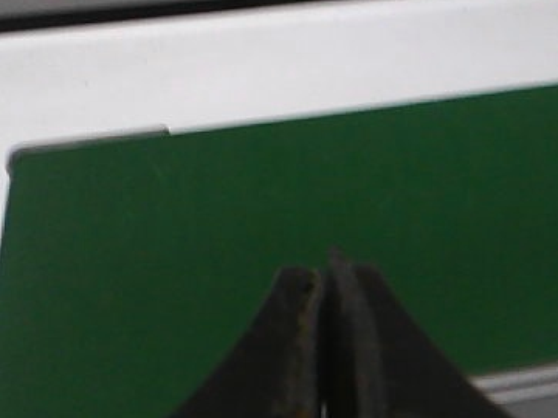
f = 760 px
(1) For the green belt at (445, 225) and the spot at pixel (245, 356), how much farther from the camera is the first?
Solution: Approximately 0.249m.
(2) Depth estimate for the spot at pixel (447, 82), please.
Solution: About 0.499m from the camera.
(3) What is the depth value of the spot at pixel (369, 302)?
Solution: Maybe 0.105m.
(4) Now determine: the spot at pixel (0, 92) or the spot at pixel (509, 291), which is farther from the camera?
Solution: The farther one is the spot at pixel (0, 92).
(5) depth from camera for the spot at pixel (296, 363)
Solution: The depth is 0.089m.
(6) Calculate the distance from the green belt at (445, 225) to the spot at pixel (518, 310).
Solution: ~0.050m
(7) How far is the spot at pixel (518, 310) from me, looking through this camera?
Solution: It's about 0.311m away.
